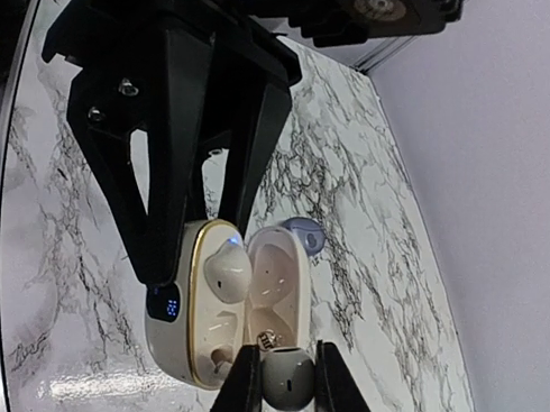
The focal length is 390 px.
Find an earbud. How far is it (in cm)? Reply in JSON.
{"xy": [228, 268], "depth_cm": 10.7}
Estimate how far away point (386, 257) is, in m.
0.590
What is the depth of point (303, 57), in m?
0.709
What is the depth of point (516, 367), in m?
0.563
